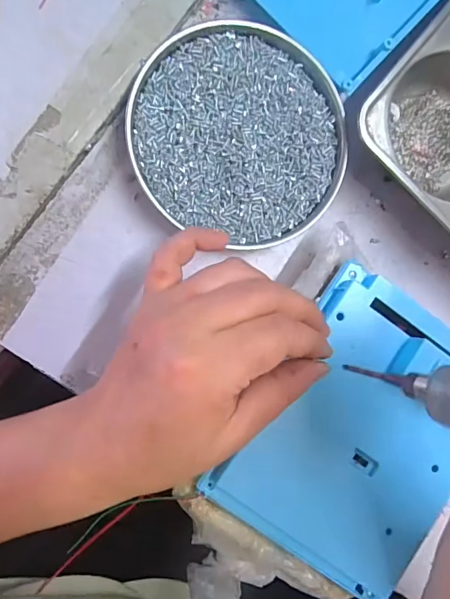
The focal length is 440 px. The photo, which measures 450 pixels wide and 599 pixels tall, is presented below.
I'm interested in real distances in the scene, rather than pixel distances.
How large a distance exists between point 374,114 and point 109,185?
174 mm

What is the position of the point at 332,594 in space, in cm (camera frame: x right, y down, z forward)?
(6.7, 18.4, 27.5)

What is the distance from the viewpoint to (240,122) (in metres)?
0.280

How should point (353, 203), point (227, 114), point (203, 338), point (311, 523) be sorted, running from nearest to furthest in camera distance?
point (203, 338) < point (311, 523) < point (227, 114) < point (353, 203)

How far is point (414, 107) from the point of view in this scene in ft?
1.037

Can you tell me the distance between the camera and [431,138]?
32.0 centimetres

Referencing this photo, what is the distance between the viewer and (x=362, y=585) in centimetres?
25.3

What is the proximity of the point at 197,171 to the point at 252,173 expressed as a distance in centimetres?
3.5

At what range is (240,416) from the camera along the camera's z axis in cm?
20.0

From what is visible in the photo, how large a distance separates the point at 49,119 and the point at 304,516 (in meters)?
0.278

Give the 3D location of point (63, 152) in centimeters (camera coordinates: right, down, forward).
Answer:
(-9.8, -8.9, 26.8)

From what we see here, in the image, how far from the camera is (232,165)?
0.282 metres

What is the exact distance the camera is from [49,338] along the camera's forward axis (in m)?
0.274

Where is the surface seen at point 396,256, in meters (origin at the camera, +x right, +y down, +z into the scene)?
(0.126, -0.032, 0.324)

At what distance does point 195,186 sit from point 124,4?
0.395 ft

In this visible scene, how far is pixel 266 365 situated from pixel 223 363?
0.066 ft

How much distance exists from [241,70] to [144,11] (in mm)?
71

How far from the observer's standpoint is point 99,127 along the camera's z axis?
0.273m

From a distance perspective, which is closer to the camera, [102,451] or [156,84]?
[102,451]

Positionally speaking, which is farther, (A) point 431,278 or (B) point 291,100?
(A) point 431,278

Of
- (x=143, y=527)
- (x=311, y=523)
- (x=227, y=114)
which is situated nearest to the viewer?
(x=311, y=523)

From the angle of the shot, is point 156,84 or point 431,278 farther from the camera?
point 431,278

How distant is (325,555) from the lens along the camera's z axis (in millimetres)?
254
